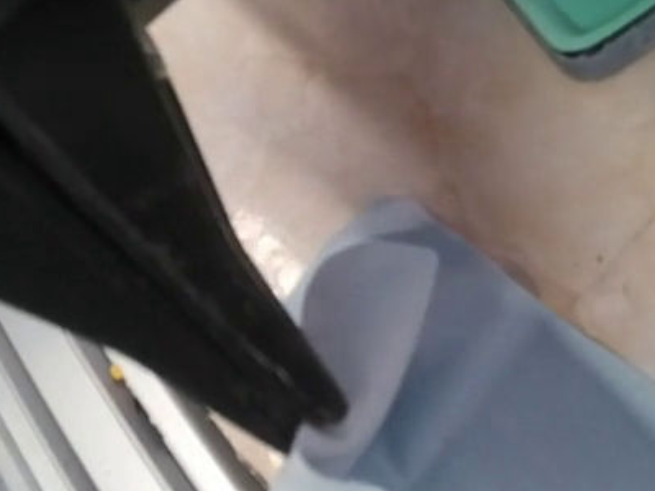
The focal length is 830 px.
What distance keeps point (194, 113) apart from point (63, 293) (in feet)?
0.493

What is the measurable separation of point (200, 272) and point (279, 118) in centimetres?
12.8

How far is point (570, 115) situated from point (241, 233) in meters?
0.094

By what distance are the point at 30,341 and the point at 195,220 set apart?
179 millimetres

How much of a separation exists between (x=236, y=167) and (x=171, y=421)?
74 millimetres

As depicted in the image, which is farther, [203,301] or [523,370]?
[523,370]

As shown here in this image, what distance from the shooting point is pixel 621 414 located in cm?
17.1

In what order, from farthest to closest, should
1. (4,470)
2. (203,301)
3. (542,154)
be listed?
(4,470)
(542,154)
(203,301)

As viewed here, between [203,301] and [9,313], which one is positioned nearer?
[203,301]

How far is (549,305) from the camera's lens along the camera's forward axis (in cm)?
18.5

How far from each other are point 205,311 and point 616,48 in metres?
0.113

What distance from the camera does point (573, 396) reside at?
0.575 ft

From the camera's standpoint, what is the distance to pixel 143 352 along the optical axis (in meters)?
0.110

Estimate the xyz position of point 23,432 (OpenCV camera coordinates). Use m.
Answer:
(-0.098, 0.060, 0.256)

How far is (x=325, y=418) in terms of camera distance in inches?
4.89

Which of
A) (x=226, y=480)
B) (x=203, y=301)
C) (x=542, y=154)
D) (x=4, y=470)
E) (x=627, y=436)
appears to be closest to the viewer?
(x=203, y=301)

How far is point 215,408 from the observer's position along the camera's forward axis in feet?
0.386

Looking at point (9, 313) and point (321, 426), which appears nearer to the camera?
point (321, 426)

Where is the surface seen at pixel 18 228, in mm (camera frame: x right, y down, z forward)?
(-38, -2, 98)

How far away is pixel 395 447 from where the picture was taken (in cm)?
18.3

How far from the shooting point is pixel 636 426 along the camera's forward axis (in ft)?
0.553

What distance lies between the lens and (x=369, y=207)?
8.32 inches

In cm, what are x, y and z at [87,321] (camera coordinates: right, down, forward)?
(-3.1, 1.0, 10.5)
